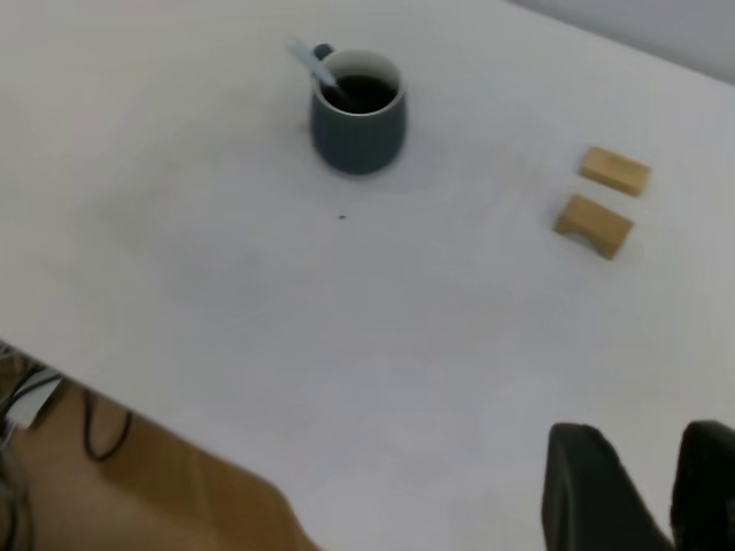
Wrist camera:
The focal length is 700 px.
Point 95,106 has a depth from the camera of 27.7 inches.
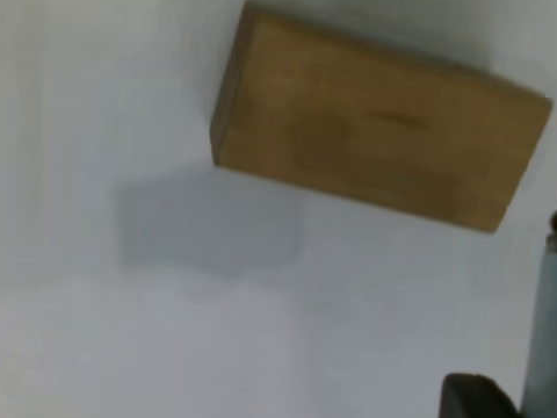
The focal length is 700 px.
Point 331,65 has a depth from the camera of 5.7 inches.
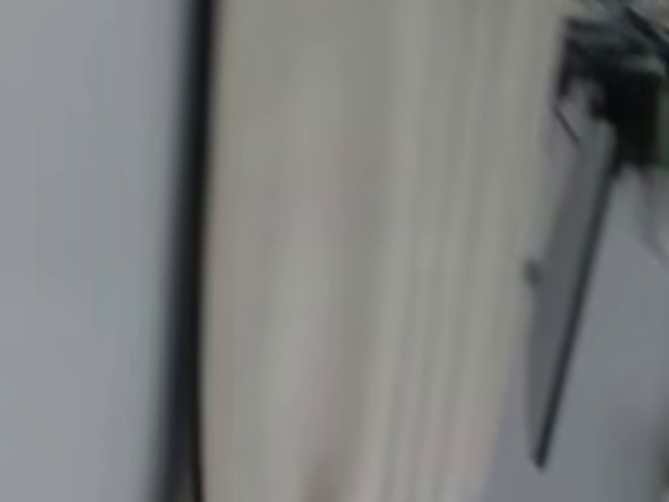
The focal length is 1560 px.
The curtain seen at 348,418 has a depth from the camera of 31.8 inches.
